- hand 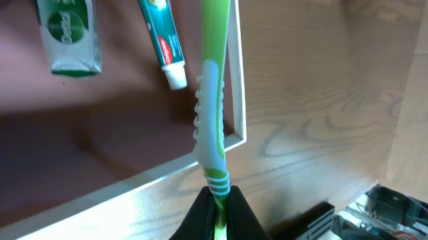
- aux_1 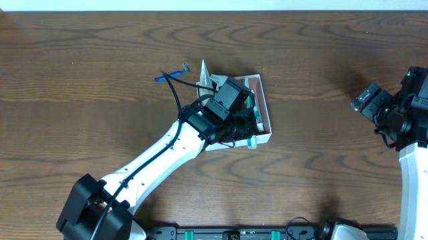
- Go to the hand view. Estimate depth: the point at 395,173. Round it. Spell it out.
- Sixty-six centimetres
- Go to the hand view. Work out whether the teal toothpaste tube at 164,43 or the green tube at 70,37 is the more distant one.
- The teal toothpaste tube
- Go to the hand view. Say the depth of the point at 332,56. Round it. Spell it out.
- Thirty-six centimetres
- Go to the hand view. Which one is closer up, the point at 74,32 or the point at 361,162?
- The point at 74,32
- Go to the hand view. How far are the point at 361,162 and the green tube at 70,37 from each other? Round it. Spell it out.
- Sixty-four centimetres
